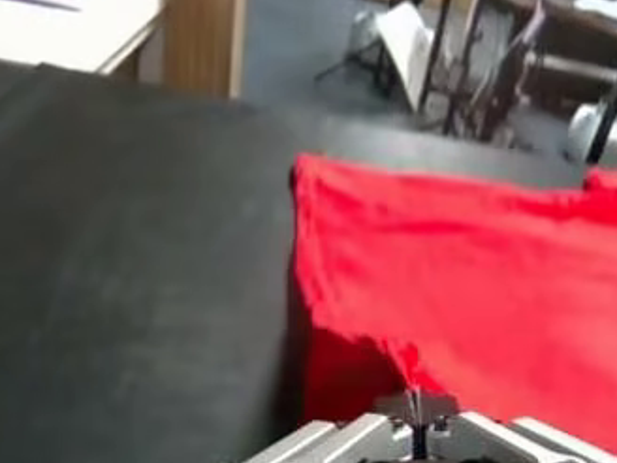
(1) How far is the spot at (232, 223) from the spot at (578, 42), in millimeters?
Solution: 3923 mm.
(2) is the spot at (213, 315) behind the spot at (578, 42) depth-wise
Solution: No.
(3) Any idea how far the spot at (72, 119) is from the spot at (213, 315), in millimeters?
Solution: 288 mm.
(4) distance camera the spot at (123, 198)
Use millimeters.
Solution: 463 mm.
(5) Guess how far the spot at (232, 223) is from the lens. Use millimeters.
Solution: 459 mm.
(6) quick check: the spot at (61, 445) or the spot at (341, 307) closer to cam?
Solution: The spot at (61, 445).
(7) Let me know the depth of the spot at (72, 119). Use millimeters.
Solution: 565 mm.
